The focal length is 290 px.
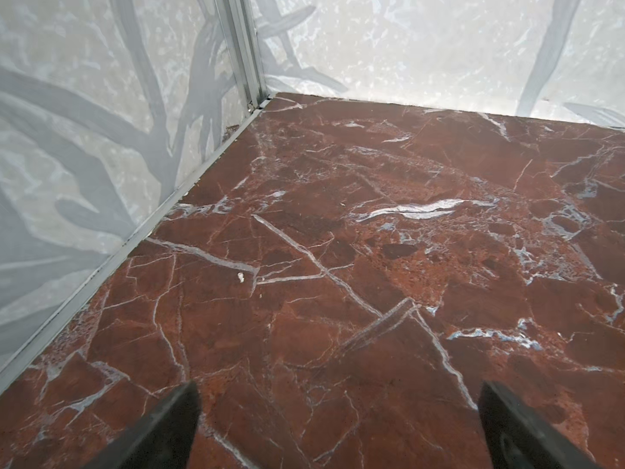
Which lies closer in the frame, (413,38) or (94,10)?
(94,10)

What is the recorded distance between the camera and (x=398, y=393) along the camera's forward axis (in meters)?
0.16

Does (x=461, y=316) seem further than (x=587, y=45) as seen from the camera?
No

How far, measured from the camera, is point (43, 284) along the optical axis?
0.27 m

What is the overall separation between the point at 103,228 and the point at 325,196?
22.1 cm

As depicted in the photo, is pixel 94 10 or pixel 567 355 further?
pixel 94 10

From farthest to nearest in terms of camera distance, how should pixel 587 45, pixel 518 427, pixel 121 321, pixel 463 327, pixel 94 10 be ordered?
pixel 587 45 > pixel 94 10 > pixel 121 321 > pixel 463 327 > pixel 518 427

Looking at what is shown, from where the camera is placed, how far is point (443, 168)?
0.929 feet

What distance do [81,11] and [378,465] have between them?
1.233ft

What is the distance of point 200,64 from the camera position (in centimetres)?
38.5

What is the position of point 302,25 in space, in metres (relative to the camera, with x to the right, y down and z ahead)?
(-0.012, -0.265, 0.398)

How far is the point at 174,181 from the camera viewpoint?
1.246ft

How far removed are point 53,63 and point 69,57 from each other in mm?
14

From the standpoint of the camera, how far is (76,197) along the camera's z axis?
280mm

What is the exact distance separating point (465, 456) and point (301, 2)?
46.3 centimetres

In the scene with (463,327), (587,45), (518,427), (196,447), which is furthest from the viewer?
(587,45)

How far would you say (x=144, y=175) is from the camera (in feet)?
1.12

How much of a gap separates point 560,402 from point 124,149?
1.313 feet

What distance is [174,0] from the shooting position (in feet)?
1.09

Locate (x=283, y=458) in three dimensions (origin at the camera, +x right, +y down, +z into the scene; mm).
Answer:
(-14, 105, 147)

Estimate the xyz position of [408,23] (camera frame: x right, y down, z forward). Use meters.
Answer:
(0.120, -0.246, 0.352)

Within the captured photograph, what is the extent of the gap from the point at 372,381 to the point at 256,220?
6.12 inches

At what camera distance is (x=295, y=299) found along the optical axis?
8.09 inches
